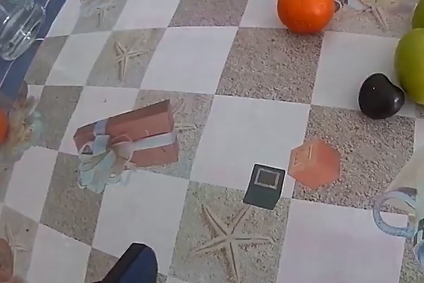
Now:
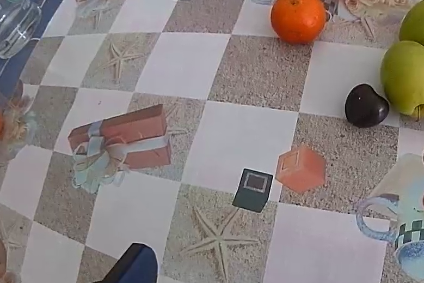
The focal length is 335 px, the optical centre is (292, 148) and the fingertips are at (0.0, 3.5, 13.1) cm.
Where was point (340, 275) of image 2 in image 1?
[357, 274]
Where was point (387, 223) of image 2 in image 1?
[405, 218]
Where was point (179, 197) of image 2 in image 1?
[187, 195]
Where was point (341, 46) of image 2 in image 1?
[352, 36]
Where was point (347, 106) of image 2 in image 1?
[361, 97]
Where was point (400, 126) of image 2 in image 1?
[416, 117]
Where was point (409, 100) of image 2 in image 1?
out of view
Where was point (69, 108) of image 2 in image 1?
[74, 107]
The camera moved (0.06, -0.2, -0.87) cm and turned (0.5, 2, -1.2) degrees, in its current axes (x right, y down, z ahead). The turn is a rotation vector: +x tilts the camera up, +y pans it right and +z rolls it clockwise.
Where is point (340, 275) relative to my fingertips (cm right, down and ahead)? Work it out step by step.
Match in image 1: (357, 274)
Lens distortion: too large to triangulate
Depth by eye ~ 18.1 cm
Right of the camera ~ 2.7 cm
Down from the camera ~ 7.3 cm
From the fingertips = (right, down, depth) - fingertips = (2.7, 7.3, 18.1) - (0.0, 3.5, 13.1) = (2.7, 3.8, 5.0) cm
Between the fingers? no
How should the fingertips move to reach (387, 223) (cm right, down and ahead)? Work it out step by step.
Match in image 1: (405, 218)
Lens distortion: small
Without the rotation = (405, 218) rotated by (-0.5, -2, 1.2) degrees = (391, 222)
Disparity in x = 391 - 387 = 4 px, too small to triangulate
Depth by eye ~ 18.8 cm
Right of the camera ~ 5.6 cm
Down from the camera ~ 4.5 cm
From the fingertips = (right, down, depth) - fingertips = (5.6, 4.5, 18.8) - (0.0, 3.5, 13.1) = (5.6, 1.0, 5.7) cm
Between the fingers? no
